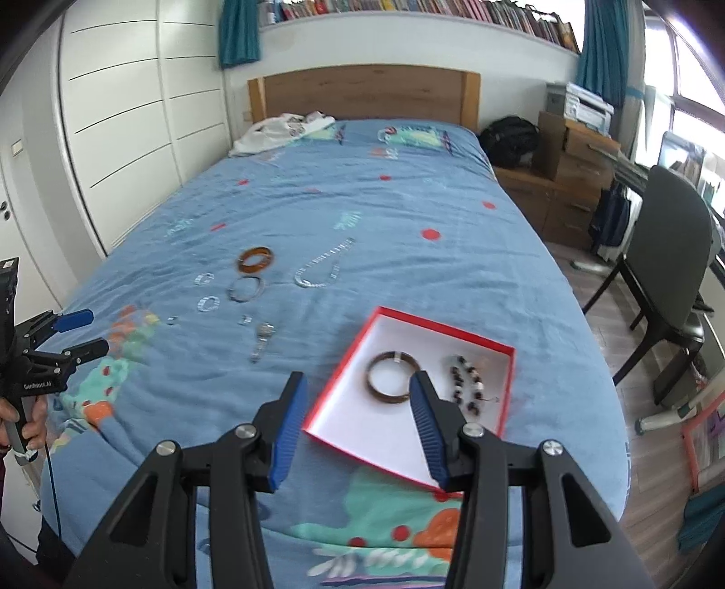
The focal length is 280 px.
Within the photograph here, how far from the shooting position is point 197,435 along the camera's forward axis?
11.57 inches

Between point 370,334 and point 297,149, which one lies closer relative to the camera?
point 370,334

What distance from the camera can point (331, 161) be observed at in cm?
103.4

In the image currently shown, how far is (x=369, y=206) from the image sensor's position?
711 millimetres

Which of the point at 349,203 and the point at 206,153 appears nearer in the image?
the point at 349,203

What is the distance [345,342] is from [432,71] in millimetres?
1776

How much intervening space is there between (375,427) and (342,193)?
0.673m

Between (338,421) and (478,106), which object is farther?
(478,106)

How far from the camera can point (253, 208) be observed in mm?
736

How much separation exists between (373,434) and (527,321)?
0.304 m

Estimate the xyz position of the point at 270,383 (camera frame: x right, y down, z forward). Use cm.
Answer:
(-11.8, 10.4, 34.9)

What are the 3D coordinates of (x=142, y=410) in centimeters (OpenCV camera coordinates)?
(-33.3, 16.3, 30.9)

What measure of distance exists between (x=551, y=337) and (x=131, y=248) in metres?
1.123

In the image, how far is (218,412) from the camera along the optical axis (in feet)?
1.046

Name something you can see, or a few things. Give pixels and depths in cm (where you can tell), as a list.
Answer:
- beaded bracelet (467,383)
- bed (408,218): 66.3 cm
- dark bangle (392,376)
- red box (408,320): 38.7 cm

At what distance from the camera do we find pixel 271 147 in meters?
1.281

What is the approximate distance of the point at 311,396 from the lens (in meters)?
0.335

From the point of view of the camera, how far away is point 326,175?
90.8 centimetres
